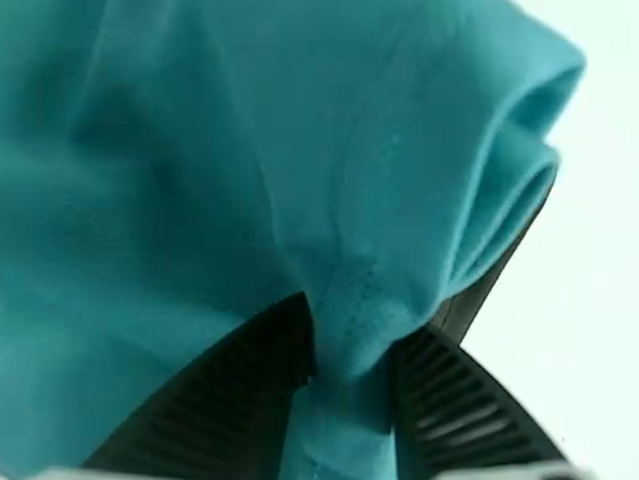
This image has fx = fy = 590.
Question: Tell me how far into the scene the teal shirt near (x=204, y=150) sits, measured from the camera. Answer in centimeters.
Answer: ~18.1 centimeters

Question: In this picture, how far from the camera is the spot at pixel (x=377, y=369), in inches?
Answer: ~4.5 inches

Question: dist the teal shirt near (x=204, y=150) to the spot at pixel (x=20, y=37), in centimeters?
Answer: ~6.3 centimeters

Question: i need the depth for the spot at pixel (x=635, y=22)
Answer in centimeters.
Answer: ~30.1 centimeters

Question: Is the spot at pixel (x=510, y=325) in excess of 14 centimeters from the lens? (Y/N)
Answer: Y

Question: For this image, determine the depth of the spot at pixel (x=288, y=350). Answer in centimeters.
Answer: ~11.5 centimeters

